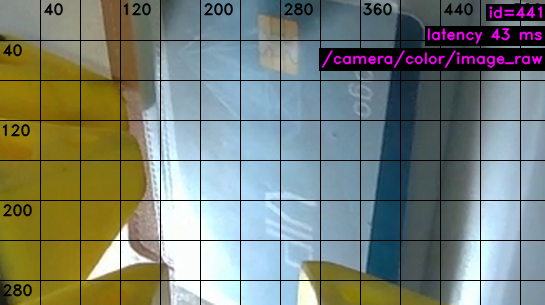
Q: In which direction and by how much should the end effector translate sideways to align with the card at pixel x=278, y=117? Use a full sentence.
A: In the left-right direction, the card at pixel x=278, y=117 is displaced from the claw by 0.8 cm to the right.
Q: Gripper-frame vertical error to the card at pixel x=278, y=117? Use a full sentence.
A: In the gripper frame, the vertical correction needed to align with the card at pixel x=278, y=117 is 0.9 cm up.
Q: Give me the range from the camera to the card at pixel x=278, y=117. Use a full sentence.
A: From where the picture was taken, the card at pixel x=278, y=117 is about 12.2 cm away.
